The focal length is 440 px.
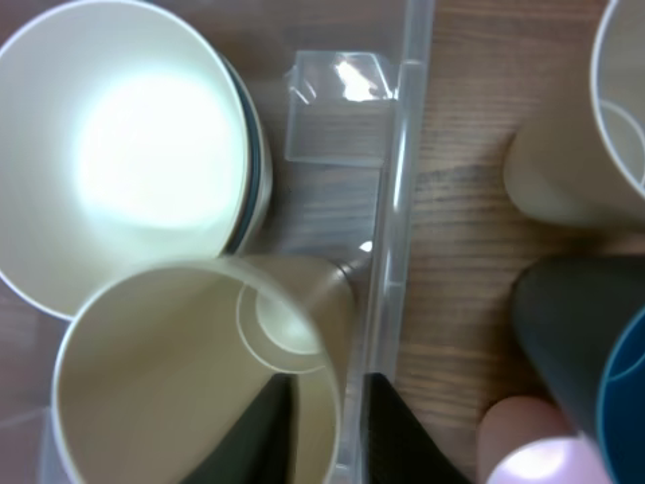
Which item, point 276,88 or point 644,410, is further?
point 276,88

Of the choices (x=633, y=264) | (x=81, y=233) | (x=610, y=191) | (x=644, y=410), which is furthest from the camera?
(x=81, y=233)

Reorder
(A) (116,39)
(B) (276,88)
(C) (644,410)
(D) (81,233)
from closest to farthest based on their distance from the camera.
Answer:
1. (C) (644,410)
2. (A) (116,39)
3. (D) (81,233)
4. (B) (276,88)

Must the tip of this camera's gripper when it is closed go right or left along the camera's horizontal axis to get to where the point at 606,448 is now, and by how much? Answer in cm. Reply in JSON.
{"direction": "right", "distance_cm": 7.8}

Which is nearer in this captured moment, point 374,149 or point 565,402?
point 565,402

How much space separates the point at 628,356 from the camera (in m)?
0.240

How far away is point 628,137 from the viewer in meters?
0.263

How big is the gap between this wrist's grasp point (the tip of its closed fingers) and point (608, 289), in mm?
109

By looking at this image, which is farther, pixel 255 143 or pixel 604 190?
pixel 255 143

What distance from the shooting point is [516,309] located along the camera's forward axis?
10.16 inches

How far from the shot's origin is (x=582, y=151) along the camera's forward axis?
0.436ft

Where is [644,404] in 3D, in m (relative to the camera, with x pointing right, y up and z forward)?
(0.156, -0.078, 0.209)

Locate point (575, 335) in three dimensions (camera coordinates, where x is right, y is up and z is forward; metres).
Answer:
(0.086, -0.032, 0.147)

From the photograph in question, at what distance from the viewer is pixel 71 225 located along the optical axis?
0.269m

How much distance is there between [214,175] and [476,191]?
16.9 cm

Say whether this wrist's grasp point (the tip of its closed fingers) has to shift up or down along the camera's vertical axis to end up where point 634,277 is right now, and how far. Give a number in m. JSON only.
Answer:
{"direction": "up", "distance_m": 0.023}

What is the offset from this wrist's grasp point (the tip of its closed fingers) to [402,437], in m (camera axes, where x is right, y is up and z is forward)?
(0.012, 0.005, -0.030)

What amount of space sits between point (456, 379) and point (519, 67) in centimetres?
20.4

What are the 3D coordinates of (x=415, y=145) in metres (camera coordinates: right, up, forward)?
(0.062, 0.064, 0.288)

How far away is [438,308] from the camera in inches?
11.24

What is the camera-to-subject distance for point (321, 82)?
297mm

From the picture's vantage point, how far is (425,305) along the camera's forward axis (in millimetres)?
287

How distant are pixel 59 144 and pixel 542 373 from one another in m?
0.296

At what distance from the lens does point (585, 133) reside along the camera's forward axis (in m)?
0.126

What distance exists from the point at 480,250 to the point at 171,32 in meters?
0.221

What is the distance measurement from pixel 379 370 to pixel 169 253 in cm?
15.8

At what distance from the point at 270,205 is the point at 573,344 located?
20.8cm
